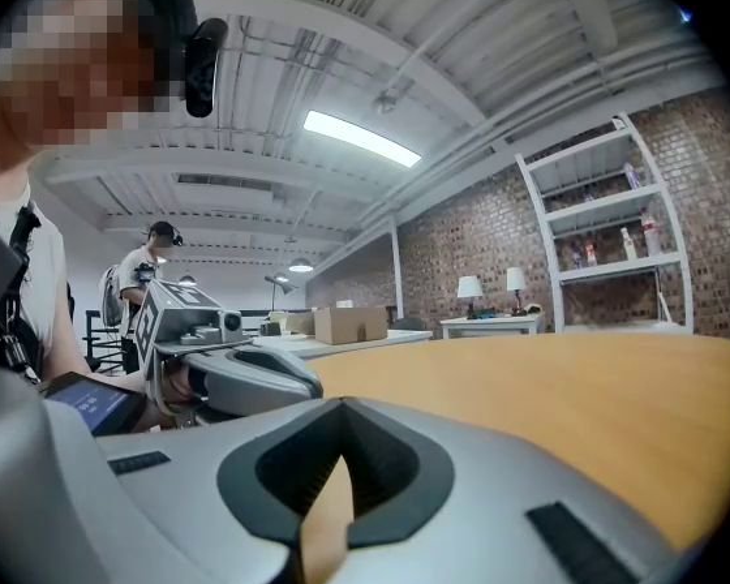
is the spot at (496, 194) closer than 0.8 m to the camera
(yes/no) no
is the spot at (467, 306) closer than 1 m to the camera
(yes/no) no
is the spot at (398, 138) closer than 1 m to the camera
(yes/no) no
